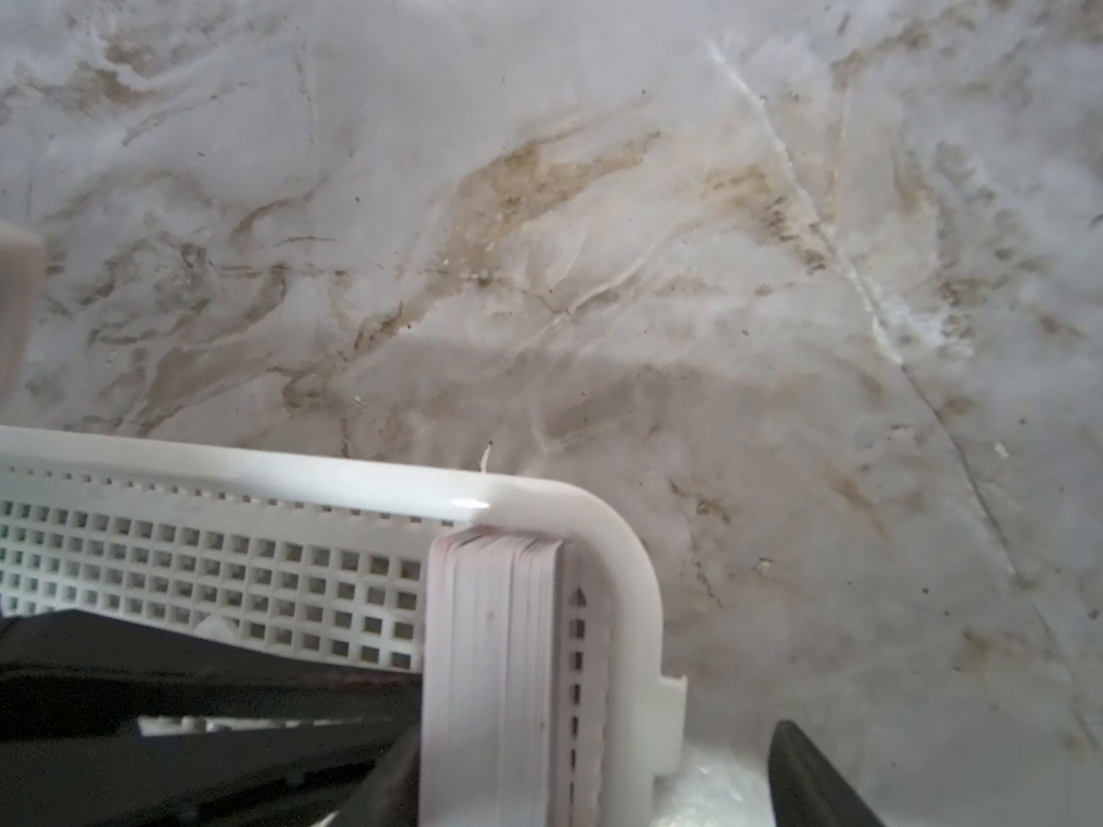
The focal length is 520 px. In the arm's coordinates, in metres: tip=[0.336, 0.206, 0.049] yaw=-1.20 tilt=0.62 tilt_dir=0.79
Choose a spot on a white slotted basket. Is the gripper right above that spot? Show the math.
White slotted basket: pixel (256, 550)
Where the gripper would land: (596, 754)
Error right in the image ≈ -0.112 m
Error up in the image ≈ 0.032 m
Image right, in the arm's axes = (cos(yaw), sin(yaw)) = (cos(-1.20), sin(-1.20)) = (0.362, -0.932)
Image up, in the arm's axes = (-sin(yaw), cos(yaw)) = (0.932, 0.362)
Move = error right · image right + error up · image up = -0.112 · (0.362, -0.932) + 0.032 · (0.932, 0.362) = (-0.011, 0.116) m
Target = tip + move = (0.336, 0.206) + (-0.011, 0.116) = (0.325, 0.322) m
Length of the move = √((-0.011)² + 0.116²) = 0.117 m
Lined up (within 0.02 m)? 0.117 ≥ 0.02, so no
